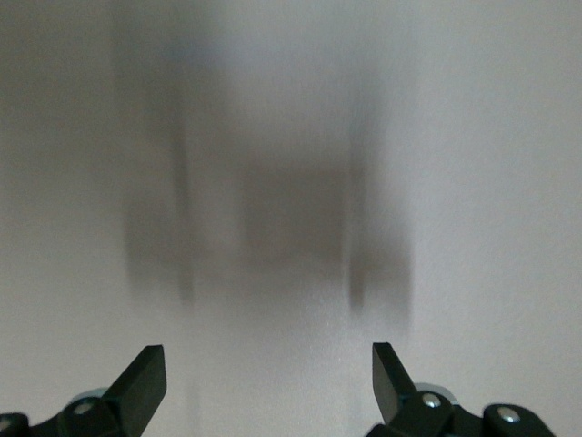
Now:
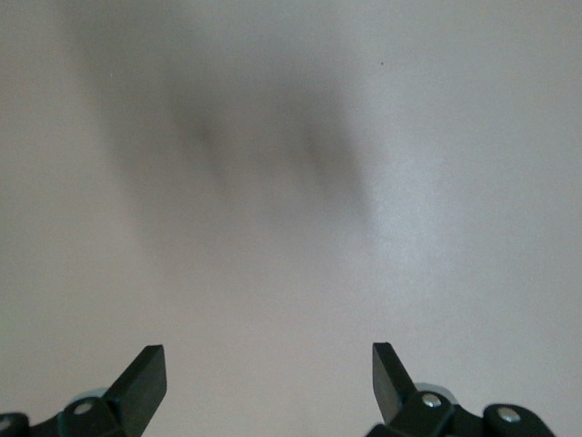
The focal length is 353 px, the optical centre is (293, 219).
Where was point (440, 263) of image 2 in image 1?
[472, 29]
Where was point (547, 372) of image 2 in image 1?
out of view
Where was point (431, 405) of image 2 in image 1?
on the gripper
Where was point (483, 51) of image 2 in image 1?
out of view
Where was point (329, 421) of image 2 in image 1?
[177, 310]
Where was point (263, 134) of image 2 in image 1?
out of view
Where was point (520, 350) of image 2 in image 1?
[564, 240]
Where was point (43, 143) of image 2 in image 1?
out of view
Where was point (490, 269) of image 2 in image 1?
[561, 65]
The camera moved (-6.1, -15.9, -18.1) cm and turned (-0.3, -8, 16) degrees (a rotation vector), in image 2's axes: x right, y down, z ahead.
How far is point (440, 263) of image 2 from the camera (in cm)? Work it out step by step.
Match in image 1: (472, 29)
Lens distortion: small
Without the rotation = (472, 29) rotated by (0.3, 8, -16) degrees = (472, -40)
Disparity in y = -40 - 263 = -303 px
Pixels from centre = -40 - 219 = -259 px
Depth = (focal length * move down - pixels from centre * move ahead) / disparity = (353 * (-15.9) - (-259) * (-18.1)) / (-303) = (-5612.7 - 4687.9) / (-303) = -10300.6 / (-303) = 34.0 cm
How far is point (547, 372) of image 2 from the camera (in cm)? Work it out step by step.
Match in image 1: out of view, so can't triangulate
Depth ≈ 33.8 cm
